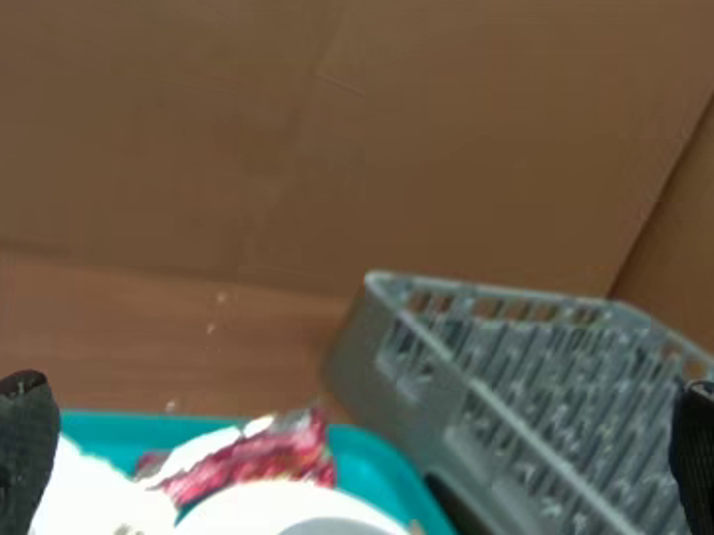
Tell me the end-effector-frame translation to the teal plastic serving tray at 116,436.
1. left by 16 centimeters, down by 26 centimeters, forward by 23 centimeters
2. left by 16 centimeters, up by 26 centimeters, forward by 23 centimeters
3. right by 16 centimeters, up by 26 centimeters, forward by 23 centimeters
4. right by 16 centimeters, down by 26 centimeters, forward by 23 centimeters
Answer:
1
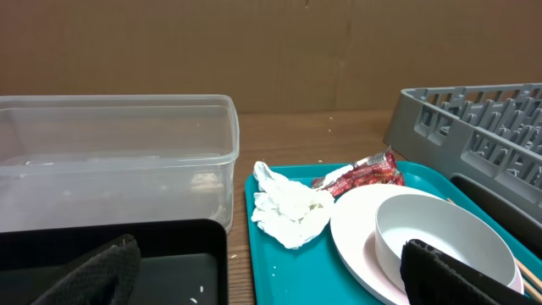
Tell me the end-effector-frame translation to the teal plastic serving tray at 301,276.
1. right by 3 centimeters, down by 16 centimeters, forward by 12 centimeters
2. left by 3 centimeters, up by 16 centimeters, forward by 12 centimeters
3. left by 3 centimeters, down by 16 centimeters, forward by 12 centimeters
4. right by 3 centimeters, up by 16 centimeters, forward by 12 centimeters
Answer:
1
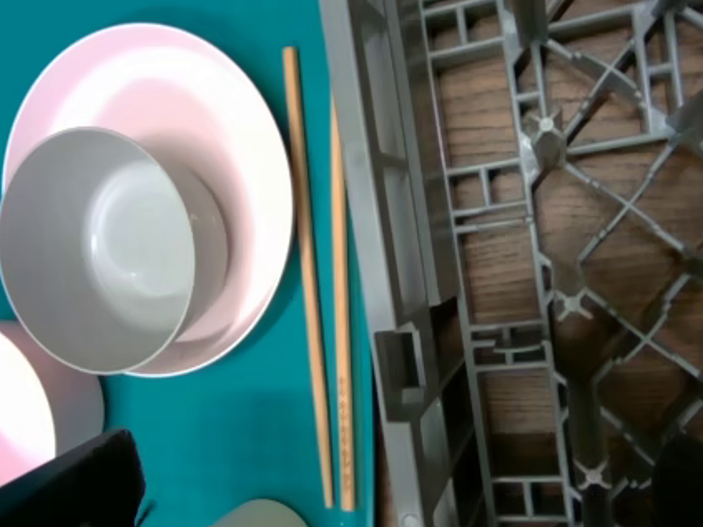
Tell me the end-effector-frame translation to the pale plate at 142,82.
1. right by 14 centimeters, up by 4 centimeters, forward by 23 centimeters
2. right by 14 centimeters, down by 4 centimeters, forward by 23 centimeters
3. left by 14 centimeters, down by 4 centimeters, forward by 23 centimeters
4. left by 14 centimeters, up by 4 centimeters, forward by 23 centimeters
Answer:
4
